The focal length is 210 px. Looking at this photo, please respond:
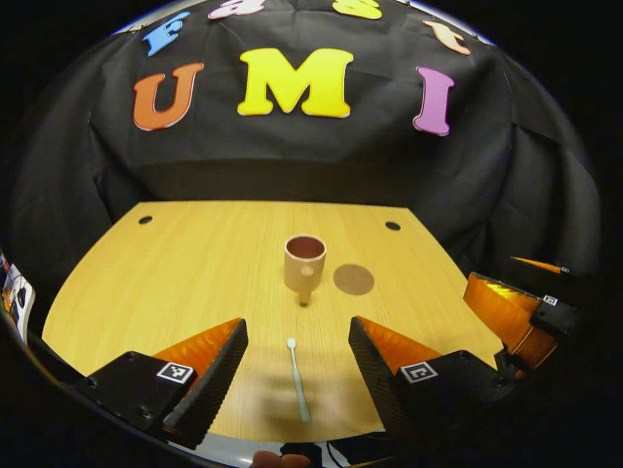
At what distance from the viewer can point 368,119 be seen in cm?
58.5

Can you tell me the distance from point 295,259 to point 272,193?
46.2cm

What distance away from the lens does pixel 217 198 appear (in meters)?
0.708

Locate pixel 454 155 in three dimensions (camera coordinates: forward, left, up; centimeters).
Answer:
(62.9, -57.4, 35.9)

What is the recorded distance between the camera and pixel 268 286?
381 mm

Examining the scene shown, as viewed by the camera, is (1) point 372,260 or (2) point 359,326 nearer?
(2) point 359,326

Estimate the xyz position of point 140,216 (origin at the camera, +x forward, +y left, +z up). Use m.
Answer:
(0.553, 0.605, 0.078)

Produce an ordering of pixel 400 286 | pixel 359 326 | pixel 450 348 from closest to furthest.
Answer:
pixel 359 326, pixel 450 348, pixel 400 286

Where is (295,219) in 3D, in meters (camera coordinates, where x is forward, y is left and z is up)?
(0.624, 0.048, 0.050)

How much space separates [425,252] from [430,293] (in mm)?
176

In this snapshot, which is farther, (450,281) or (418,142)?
(418,142)

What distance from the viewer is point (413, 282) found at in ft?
1.346

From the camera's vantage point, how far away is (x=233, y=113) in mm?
537

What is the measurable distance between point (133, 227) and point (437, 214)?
1.164 m

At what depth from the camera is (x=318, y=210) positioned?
68.9 centimetres

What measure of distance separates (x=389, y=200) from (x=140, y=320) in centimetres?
87.0

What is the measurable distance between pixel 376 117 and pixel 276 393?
0.833 metres

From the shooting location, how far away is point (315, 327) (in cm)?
30.9

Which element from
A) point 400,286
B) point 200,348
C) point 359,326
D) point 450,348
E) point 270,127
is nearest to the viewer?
point 200,348

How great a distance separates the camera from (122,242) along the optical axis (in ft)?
1.364

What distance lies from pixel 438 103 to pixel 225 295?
912mm

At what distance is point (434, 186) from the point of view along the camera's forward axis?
72.3cm

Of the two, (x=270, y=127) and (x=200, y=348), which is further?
(x=270, y=127)
